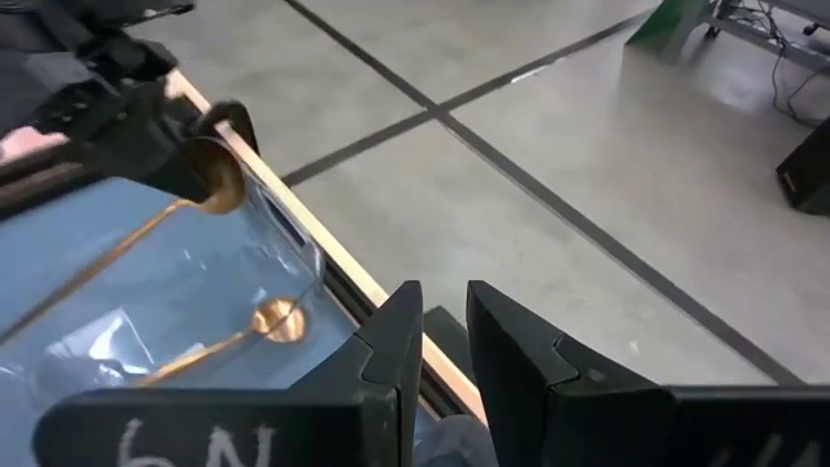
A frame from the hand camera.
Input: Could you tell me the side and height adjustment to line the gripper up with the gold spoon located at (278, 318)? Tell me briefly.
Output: You'd go 13.7 centimetres left and 16.1 centimetres down.
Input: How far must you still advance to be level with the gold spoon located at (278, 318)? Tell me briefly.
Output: Close to 24.5 centimetres.
